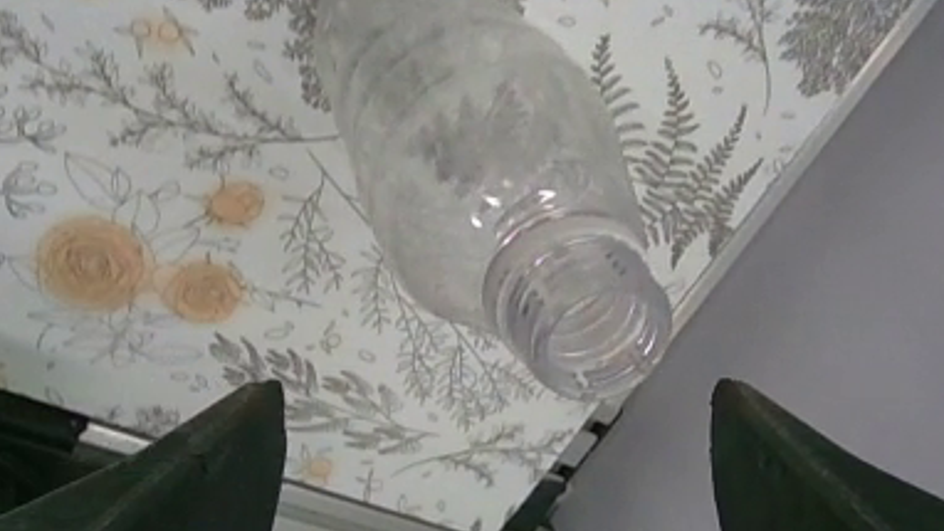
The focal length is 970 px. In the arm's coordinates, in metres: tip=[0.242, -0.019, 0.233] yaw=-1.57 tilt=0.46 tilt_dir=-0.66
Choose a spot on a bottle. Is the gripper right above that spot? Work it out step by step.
Bottle: pixel (495, 191)
Spot straight below the gripper: (431, 263)
Offset right in the picture ≈ 0.012 m
Offset up in the picture ≈ 0.015 m
Picture right, in the arm's axes = (cos(yaw), sin(yaw)) = (cos(-1.57), sin(-1.57)) = (0.001, -1.000)
Picture up, in the arm's axes = (-sin(yaw), cos(yaw)) = (1.000, 0.001)
Move = offset right × picture right + offset up × picture up = 0.012 × (0.001, -1.000) + 0.015 × (1.000, 0.001) = (0.015, -0.012) m
Target = tip + move = (0.242, -0.019) + (0.015, -0.012) = (0.257, -0.031) m
Distance to move = √(0.015² + (-0.012)²) = 0.019 m
Lined up (within 0.02 m)? 0.019 < 0.02, so yes
